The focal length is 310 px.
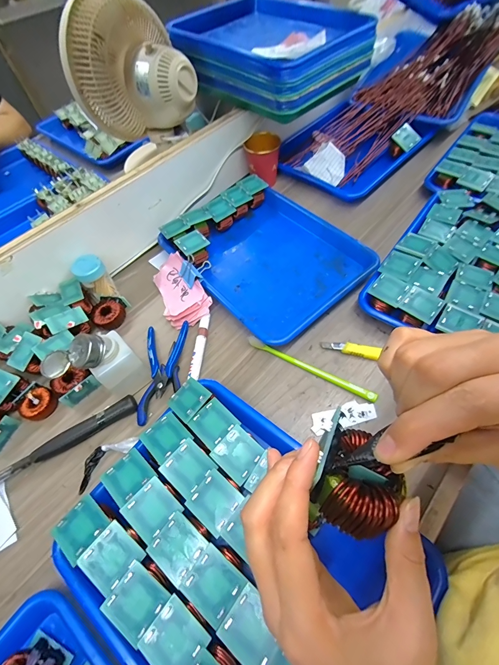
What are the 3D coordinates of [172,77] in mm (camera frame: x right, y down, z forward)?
(-126, -420, 504)

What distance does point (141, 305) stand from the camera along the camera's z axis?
1.715 feet

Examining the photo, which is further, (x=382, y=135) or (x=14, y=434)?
(x=382, y=135)

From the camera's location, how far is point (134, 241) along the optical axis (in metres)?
0.566

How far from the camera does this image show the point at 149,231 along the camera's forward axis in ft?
1.860

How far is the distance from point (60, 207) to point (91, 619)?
0.658m

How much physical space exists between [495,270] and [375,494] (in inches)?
17.93

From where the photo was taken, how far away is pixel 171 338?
481 millimetres

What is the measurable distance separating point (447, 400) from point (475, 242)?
1.562 ft

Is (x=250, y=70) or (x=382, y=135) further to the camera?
(x=382, y=135)

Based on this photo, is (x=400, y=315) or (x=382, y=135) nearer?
(x=400, y=315)

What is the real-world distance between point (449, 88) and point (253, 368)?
0.848 metres

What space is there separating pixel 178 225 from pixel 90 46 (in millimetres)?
297

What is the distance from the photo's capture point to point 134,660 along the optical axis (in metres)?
0.272

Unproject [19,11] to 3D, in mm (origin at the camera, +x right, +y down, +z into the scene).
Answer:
(-1125, -1569, 1500)

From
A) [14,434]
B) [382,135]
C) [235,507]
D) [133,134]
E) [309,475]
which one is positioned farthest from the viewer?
[382,135]

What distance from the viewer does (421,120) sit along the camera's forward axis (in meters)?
0.710

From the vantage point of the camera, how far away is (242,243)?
1.922 feet

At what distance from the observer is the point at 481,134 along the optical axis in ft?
2.194

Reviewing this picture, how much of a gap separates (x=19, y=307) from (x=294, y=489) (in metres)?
0.506

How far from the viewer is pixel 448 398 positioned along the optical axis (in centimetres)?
12.3

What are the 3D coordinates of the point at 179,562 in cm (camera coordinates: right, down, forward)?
(-6.7, 21.8, 29.2)

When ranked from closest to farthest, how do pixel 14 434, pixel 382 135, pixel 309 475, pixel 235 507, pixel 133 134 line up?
pixel 309 475
pixel 235 507
pixel 14 434
pixel 133 134
pixel 382 135
